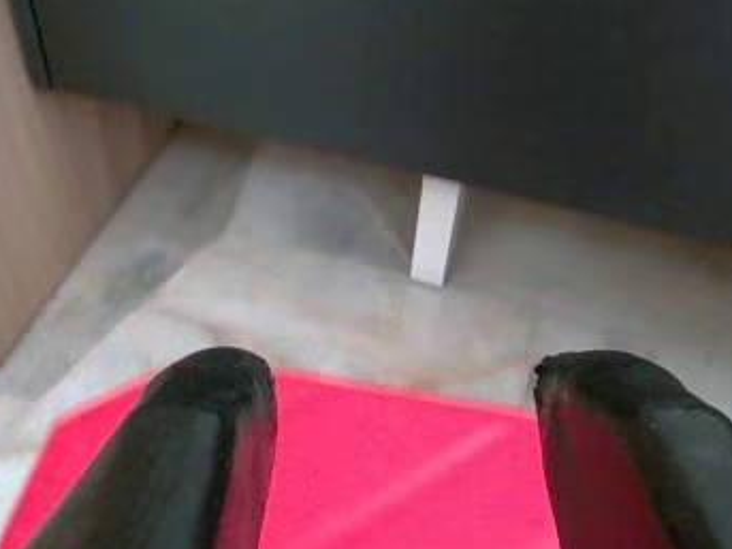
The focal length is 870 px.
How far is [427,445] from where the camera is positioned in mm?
275

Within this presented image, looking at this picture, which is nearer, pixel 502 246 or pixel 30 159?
pixel 30 159

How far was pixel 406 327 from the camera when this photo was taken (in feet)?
2.932

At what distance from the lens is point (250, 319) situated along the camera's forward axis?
89.1cm

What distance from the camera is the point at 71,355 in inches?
33.17

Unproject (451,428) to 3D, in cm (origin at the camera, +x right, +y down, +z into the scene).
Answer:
(2.8, 5.1, 28.0)

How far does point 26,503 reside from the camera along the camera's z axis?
0.862 feet

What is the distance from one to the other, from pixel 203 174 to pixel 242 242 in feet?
0.431

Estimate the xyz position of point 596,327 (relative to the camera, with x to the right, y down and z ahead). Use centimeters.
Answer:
(24.1, 5.8, 91.0)

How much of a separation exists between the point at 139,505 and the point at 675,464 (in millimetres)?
42

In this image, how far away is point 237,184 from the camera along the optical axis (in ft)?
3.425

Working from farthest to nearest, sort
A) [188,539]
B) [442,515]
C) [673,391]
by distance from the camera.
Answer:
1. [442,515]
2. [673,391]
3. [188,539]

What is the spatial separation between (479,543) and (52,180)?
701 mm

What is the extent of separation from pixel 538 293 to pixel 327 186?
0.288 metres

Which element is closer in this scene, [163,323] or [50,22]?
[50,22]

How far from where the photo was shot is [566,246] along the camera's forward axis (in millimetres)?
999

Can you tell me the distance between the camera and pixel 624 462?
0.238ft

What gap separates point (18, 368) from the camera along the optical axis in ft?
2.709

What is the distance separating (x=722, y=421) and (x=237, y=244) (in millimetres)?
913

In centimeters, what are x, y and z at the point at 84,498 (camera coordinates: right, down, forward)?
(-2.2, 1.7, 6.4)

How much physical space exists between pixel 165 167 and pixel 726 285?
669 millimetres

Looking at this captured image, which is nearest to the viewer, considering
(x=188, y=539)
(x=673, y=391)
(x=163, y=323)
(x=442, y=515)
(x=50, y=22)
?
(x=188, y=539)

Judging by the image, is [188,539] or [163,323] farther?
[163,323]
